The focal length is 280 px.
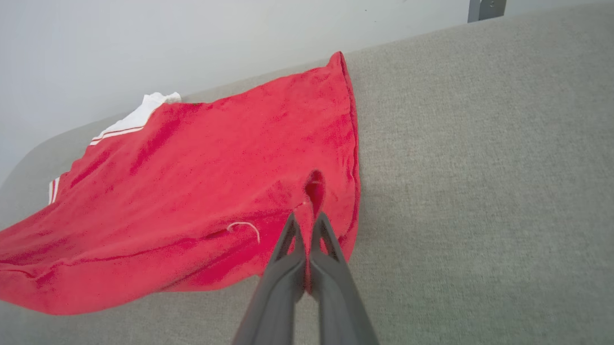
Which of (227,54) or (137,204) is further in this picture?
(227,54)

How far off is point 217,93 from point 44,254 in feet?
0.917

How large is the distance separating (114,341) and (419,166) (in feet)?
0.972

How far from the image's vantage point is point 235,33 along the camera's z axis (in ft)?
1.760

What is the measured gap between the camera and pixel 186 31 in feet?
1.781

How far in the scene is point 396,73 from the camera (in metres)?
0.300

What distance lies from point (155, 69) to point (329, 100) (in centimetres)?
50.2

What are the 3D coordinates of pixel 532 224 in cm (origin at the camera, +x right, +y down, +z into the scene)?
(14.4, 3.3, 17.3)

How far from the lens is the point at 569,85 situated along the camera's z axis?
0.224 m

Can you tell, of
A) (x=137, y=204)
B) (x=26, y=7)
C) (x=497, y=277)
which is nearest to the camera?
(x=497, y=277)

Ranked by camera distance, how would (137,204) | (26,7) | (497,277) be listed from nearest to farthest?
(497,277) < (137,204) < (26,7)

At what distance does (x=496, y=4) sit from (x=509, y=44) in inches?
11.28

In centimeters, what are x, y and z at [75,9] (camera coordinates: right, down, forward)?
(-43.7, -30.8, 52.6)

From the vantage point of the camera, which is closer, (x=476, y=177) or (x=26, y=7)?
(x=476, y=177)

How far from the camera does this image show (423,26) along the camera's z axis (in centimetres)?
49.2

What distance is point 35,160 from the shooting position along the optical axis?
51.2 cm

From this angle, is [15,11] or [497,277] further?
[15,11]

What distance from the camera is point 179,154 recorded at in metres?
0.333

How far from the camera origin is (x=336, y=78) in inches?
12.04

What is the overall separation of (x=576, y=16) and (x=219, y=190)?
0.392 m

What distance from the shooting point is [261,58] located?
0.574 m

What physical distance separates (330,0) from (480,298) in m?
0.481

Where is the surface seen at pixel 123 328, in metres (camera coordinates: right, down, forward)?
(-0.159, 0.135, 0.228)
